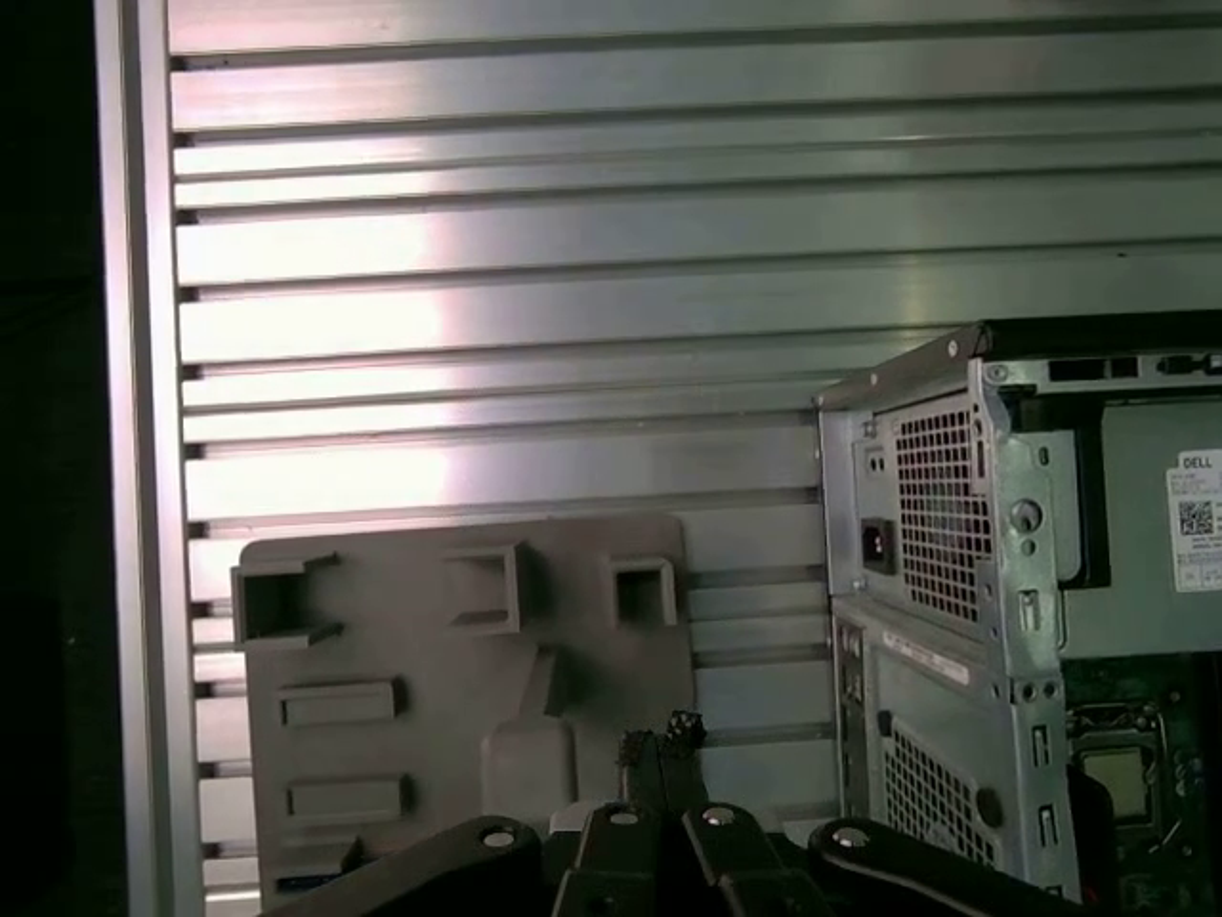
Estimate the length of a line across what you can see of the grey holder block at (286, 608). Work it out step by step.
Actual span ≈ 3.9 cm
Endpoints: (283, 560), (289, 647)
Span in the image = √((289 - 283)² + (647 - 560)²) = 87 px
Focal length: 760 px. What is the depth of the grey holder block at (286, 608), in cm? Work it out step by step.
Distance = focal length · actual span / span in the image = 760 · 3.9 / 87 = 34.1 cm
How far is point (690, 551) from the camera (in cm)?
38.2
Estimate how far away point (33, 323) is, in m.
1.188
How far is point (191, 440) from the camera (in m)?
0.379
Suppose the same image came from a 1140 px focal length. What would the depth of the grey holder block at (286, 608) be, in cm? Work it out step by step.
Distance = focal length · actual span / span in the image = 1140 · 3.9 / 87 = 51.1 cm
